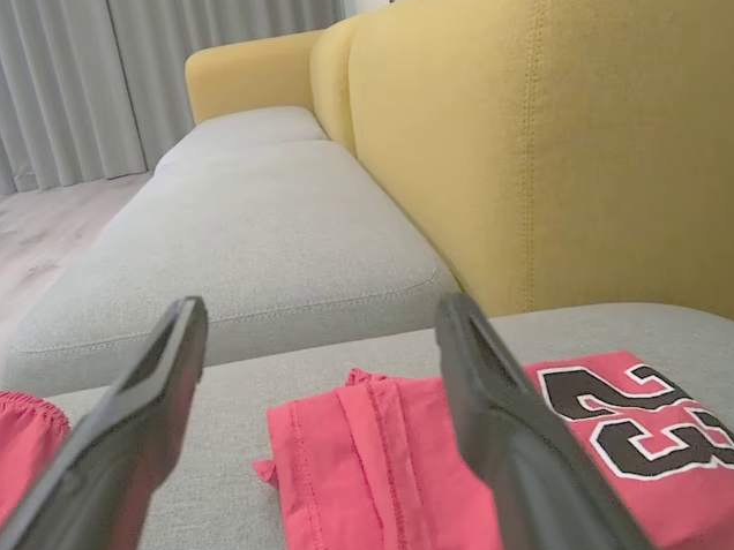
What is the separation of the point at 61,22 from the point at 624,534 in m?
4.019

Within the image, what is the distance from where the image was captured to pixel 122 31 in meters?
3.354

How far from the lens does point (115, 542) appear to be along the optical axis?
67 mm

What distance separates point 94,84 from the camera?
11.190 ft

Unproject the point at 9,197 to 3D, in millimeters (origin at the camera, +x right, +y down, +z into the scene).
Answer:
(-2287, -497, 3421)

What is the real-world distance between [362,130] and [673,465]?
1265 millimetres

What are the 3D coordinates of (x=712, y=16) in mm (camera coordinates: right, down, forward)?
(307, -231, 524)

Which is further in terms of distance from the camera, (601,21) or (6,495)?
(601,21)

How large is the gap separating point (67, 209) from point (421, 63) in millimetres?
2628

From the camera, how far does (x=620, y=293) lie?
60.3 centimetres

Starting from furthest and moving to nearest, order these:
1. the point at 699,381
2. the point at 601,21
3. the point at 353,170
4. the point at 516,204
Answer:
the point at 353,170 → the point at 516,204 → the point at 601,21 → the point at 699,381

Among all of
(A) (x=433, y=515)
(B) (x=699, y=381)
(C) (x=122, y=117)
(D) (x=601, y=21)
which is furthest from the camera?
(C) (x=122, y=117)

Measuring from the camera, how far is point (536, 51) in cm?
53.2

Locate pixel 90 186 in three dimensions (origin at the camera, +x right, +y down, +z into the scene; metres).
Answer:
(-1.748, -0.564, 3.436)

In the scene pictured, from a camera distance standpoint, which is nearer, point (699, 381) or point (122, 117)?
point (699, 381)

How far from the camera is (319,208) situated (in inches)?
35.45

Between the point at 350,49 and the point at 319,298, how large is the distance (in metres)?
1.098

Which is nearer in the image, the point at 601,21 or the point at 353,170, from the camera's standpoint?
the point at 601,21

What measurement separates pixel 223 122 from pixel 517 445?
8.138 feet

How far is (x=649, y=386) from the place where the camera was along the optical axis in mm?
318

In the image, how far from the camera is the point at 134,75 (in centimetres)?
345.5

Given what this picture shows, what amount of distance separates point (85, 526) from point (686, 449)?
0.872 ft

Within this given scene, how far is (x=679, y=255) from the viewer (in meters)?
0.600
